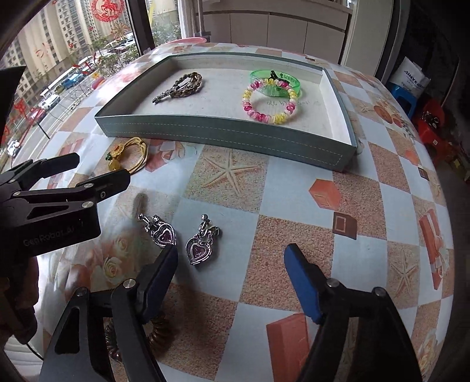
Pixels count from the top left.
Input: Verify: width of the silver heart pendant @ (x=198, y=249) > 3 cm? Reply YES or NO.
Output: NO.
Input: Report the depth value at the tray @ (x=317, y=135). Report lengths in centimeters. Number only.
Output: 12.5
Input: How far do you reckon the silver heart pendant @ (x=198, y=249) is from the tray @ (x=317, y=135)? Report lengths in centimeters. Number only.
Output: 12.5
